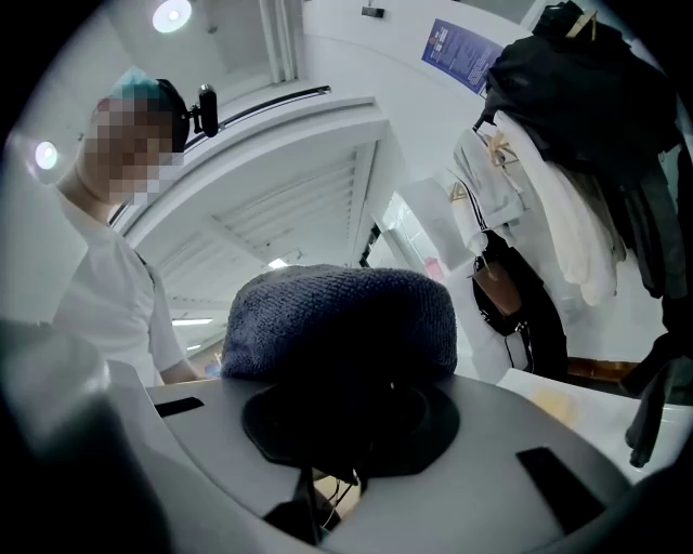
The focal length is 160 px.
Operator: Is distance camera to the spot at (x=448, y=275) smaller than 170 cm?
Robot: Yes.
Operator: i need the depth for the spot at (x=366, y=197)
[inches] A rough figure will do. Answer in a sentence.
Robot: The distance from the camera to the spot at (x=366, y=197) is 90 in.
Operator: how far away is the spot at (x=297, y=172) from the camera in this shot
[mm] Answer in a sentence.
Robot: Measured from the camera, the spot at (x=297, y=172) is 1528 mm away.
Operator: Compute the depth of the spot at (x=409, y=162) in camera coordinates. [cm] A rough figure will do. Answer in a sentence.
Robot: The spot at (x=409, y=162) sits 118 cm from the camera.
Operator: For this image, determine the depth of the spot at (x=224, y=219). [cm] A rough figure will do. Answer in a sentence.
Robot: Relative to the camera, the spot at (x=224, y=219) sits at a depth of 151 cm.
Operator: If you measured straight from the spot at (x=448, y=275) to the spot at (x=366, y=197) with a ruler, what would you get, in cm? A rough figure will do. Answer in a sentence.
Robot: Measured point to point, the spot at (x=448, y=275) and the spot at (x=366, y=197) are 186 cm apart.
